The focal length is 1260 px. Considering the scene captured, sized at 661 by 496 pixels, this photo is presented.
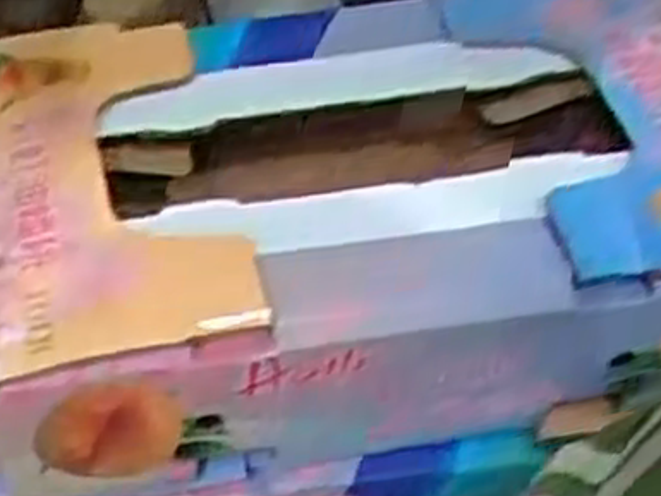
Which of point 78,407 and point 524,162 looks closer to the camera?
point 78,407

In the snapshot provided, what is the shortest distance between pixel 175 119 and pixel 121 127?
0.098 feet

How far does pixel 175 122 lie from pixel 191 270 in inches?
4.88

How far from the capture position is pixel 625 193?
0.62m

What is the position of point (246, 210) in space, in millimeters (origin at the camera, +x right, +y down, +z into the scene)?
(-41, -18, 617)

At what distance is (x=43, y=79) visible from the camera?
26.88 inches

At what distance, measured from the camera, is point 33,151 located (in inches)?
25.31

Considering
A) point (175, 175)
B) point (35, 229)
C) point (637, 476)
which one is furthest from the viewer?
point (175, 175)

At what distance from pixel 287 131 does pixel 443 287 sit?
14.8cm

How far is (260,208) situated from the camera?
619 mm

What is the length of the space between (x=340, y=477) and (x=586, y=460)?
0.25 metres

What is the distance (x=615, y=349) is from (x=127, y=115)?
27.4 centimetres

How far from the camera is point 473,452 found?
64.4 cm

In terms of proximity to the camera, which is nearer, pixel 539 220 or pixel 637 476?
pixel 637 476

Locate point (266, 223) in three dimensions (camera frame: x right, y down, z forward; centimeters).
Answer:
(-3.1, -1.2, 61.0)

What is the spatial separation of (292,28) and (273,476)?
0.26 metres

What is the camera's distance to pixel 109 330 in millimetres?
547

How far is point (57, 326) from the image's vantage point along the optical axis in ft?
1.80

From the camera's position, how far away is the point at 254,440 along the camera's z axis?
0.60 metres

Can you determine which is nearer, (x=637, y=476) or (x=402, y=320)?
(x=637, y=476)

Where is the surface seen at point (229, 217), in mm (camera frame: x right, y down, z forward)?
(-49, -15, 612)

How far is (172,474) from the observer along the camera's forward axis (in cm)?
60.4

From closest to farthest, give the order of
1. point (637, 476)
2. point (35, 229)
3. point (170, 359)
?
point (637, 476) < point (170, 359) < point (35, 229)
